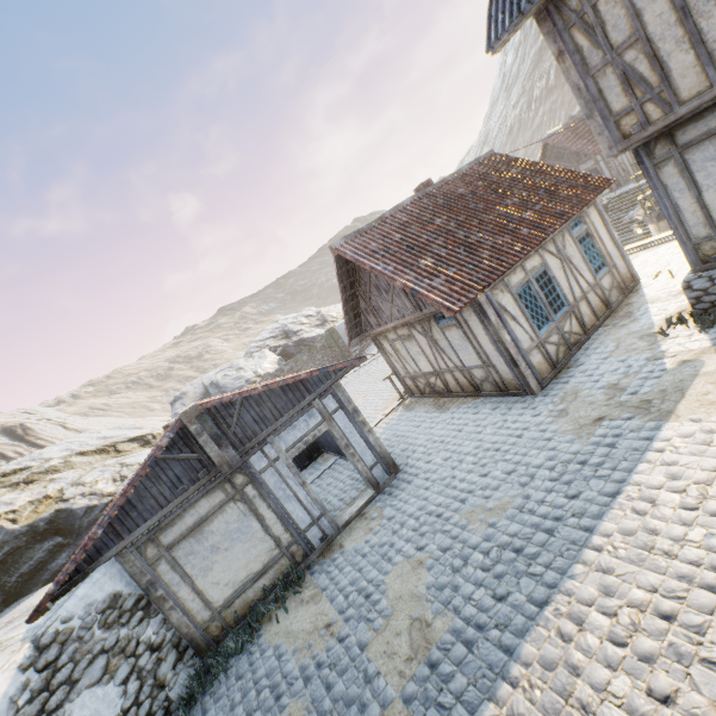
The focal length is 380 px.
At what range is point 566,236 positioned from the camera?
1058 cm

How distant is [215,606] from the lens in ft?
26.4

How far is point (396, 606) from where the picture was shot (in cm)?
632

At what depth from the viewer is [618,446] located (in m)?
6.52

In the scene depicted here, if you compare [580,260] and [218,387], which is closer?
[580,260]

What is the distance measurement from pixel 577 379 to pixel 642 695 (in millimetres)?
6517

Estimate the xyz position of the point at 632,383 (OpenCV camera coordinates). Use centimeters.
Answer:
(553, 50, 777)

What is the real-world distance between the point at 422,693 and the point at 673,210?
942cm

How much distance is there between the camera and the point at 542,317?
9.84 metres

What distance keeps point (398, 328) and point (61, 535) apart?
16.5m

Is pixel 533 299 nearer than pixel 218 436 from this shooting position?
No

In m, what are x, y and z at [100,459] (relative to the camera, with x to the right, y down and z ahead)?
(-14.11, 5.54, 20.78)

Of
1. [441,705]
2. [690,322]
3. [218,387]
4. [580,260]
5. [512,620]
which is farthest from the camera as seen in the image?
[218,387]

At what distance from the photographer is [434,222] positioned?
36.7 feet

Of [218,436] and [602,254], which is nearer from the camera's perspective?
[218,436]

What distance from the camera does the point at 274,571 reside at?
8613 mm

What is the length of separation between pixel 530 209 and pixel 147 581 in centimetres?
1318

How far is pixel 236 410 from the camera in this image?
8.55m

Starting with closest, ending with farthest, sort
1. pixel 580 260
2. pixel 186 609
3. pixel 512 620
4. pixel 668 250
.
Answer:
pixel 512 620
pixel 186 609
pixel 580 260
pixel 668 250

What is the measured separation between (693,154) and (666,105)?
4.01ft

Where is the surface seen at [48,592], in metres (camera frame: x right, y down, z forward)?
(-5.55, 4.20, 6.80)

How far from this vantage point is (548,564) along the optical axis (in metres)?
5.39

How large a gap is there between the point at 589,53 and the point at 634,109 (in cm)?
127
